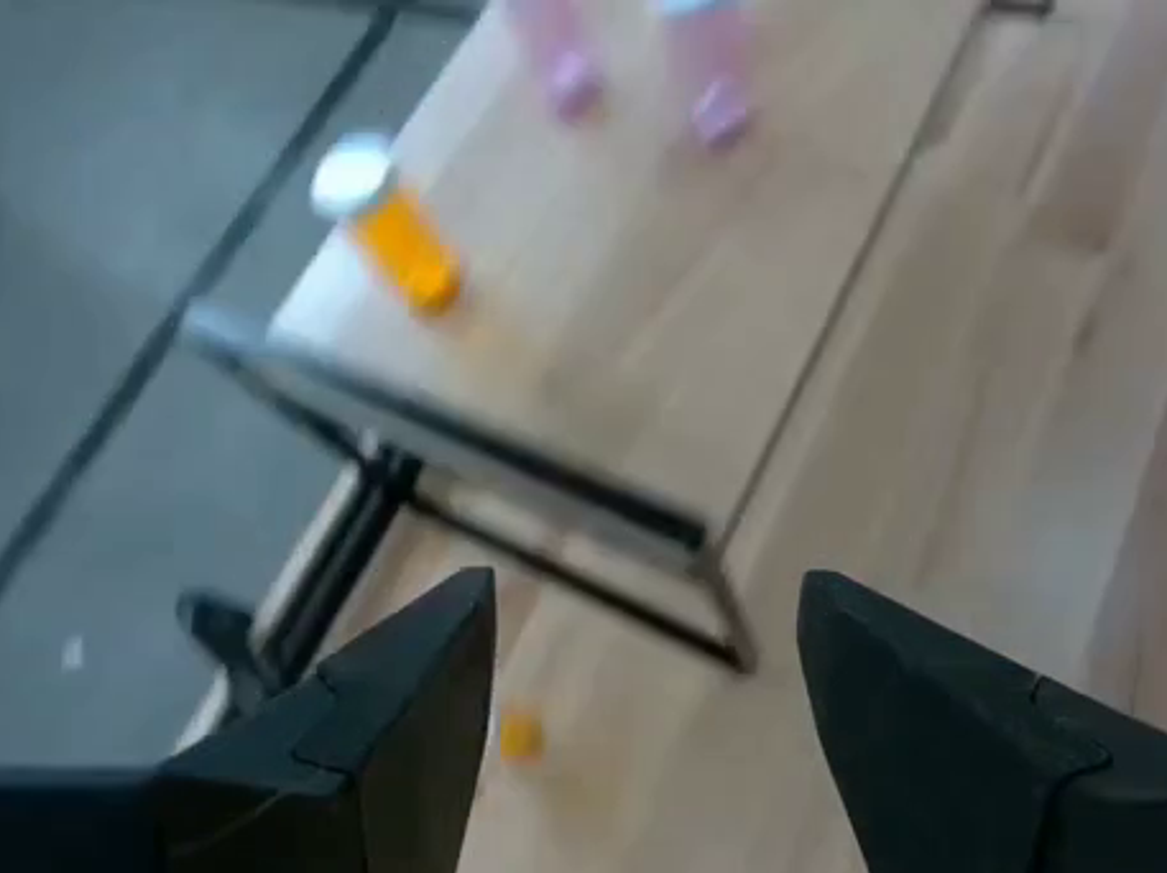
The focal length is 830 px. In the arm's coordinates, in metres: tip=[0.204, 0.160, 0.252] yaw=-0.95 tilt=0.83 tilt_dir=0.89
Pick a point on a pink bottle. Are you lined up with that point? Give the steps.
Pink bottle: at (721, 85)
Where the gripper would land if it went straight down: (796, 780)
Gap right in the image ≈ 0.008 m, ignoring height (the point only appears left of the landing spot because of the viewpoint)
Gap up in the image ≈ 0.202 m
Image right, in the arm's axes = (cos(yaw), sin(yaw)) = (cos(-0.95), sin(-0.95)) = (0.582, -0.813)
Image up, in the arm's axes = (-sin(yaw), cos(yaw)) = (0.813, 0.582)
Move = gap right · image right + gap up · image up = 0.008 · (0.582, -0.813) + 0.202 · (0.813, 0.582) = (0.169, 0.111) m
Target = tip + move = (0.204, 0.160) + (0.169, 0.111) = (0.373, 0.271) m
Distance to move = √(0.169² + 0.111²) = 0.202 m
Lined up (within 0.02 m)? 0.202 ≥ 0.02, so no
